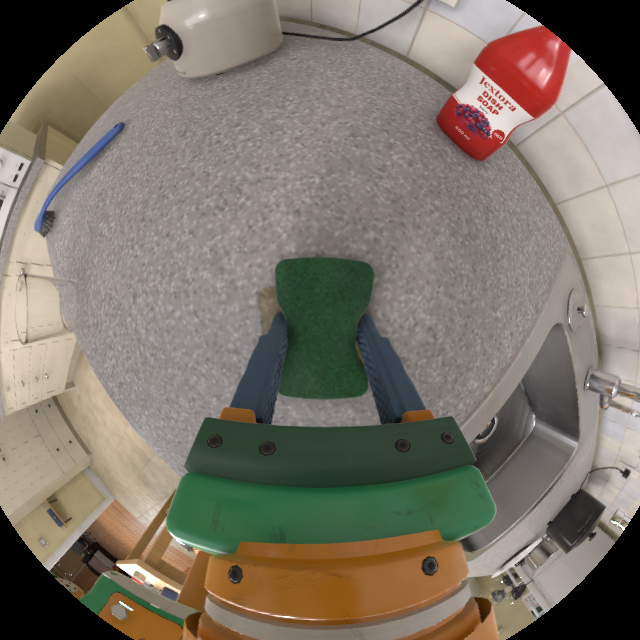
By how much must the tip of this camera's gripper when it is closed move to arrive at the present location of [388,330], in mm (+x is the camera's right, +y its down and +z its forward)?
(54, 7, 9)

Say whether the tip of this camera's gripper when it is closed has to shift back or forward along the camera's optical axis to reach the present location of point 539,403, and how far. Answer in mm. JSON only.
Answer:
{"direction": "forward", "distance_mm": 162}

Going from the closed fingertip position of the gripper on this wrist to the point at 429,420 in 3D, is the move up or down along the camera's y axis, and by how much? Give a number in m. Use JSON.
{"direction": "down", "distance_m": 0.030}

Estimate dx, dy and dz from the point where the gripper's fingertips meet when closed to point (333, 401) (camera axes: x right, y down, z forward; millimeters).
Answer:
(9, 67, 12)

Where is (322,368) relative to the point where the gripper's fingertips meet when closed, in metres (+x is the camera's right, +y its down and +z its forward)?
(-0.001, 0.030, -0.023)

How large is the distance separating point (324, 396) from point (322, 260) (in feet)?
0.299

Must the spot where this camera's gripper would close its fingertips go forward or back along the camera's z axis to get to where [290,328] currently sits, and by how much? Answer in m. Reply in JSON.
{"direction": "back", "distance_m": 0.023}

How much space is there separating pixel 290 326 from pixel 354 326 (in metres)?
0.042

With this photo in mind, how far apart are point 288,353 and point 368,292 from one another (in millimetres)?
67

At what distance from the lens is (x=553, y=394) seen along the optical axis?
26.6cm

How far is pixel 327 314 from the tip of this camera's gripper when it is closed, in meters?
0.026

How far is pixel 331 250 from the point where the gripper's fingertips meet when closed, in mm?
58

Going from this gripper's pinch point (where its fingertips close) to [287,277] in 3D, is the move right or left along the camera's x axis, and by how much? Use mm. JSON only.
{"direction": "left", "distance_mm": 23}

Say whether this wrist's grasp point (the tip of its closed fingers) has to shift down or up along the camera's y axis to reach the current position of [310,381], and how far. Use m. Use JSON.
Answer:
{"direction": "down", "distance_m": 0.040}

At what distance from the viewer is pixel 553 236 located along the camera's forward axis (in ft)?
0.570

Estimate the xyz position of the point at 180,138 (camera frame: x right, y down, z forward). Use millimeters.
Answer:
(-159, -207, 158)

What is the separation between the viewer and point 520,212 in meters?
0.171

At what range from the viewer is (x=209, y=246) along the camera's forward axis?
170mm

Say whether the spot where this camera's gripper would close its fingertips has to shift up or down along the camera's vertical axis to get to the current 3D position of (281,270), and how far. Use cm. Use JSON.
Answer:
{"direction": "up", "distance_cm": 3.4}

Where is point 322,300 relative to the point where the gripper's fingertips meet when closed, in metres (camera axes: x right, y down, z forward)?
(-0.001, -0.014, -0.026)
